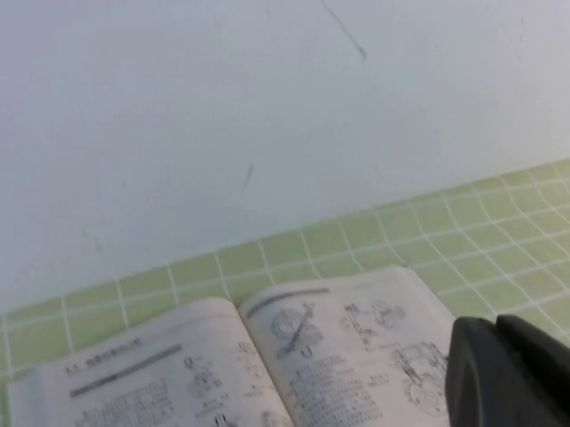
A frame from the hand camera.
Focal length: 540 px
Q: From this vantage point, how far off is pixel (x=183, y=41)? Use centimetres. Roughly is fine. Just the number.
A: 41
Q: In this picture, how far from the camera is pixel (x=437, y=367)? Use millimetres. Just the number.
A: 471
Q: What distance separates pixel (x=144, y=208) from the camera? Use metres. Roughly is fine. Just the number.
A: 0.50
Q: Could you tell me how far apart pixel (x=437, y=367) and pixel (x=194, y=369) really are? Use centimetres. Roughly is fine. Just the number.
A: 21
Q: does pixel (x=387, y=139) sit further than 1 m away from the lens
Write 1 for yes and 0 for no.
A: 0
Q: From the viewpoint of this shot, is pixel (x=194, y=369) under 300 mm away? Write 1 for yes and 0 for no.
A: 0
